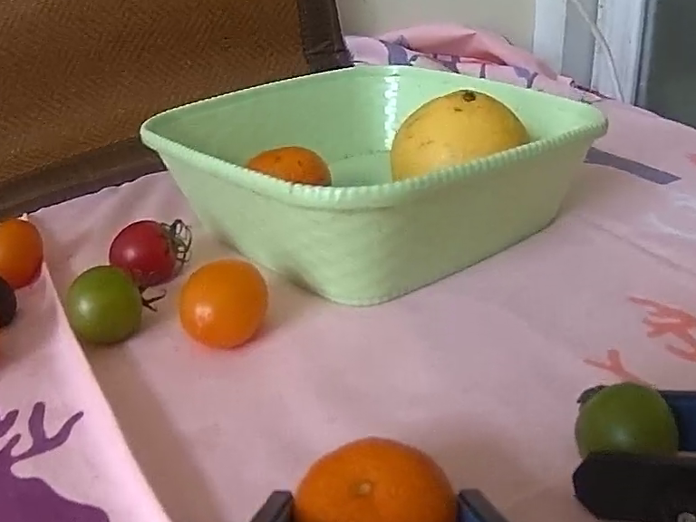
If the box drawn around the large yellow fruit at column 459, row 132 is expanded until it covers the orange tomato at column 223, row 304 too, which vertical edge of the box stays where it was, the left or right one?
Right.
Cutting the print down the middle and keeping only the left piece, would you still have most of the large yellow fruit at column 459, row 132?
No.
Under the convention that brightness falls off with distance from the lens in a depth image, which object shows up more brightly, the orange mandarin at column 375, row 517 or the green tomato at column 105, row 304?
The orange mandarin.
In pixel coordinates where y counts downward from the top row, which of the large yellow fruit at column 459, row 132 or the green tomato at column 105, row 304 has the smaller y value?
The large yellow fruit.
Starting at the green tomato at column 105, row 304 in the picture, which direction, right or left, leads horizontally to the orange tomato at column 223, row 304?
Right.
If a sonar at the camera pinged, whose echo would come back last, the orange tomato at column 223, row 304 or the orange mandarin at column 375, row 517?
The orange tomato.
